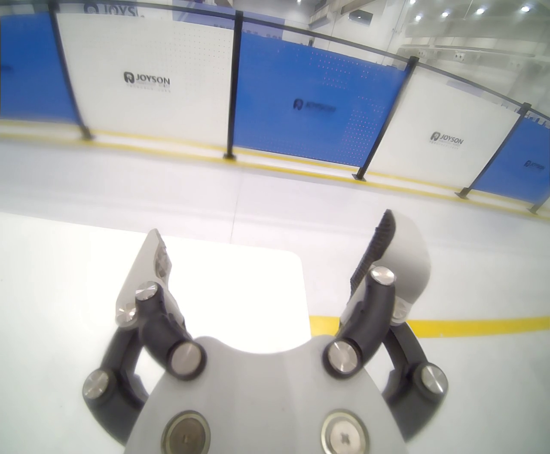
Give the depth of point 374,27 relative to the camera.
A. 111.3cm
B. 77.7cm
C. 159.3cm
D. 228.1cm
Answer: C
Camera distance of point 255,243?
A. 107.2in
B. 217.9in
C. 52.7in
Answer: C
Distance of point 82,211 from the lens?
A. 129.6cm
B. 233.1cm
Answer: A
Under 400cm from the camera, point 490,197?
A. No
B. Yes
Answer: B
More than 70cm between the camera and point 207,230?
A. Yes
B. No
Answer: A
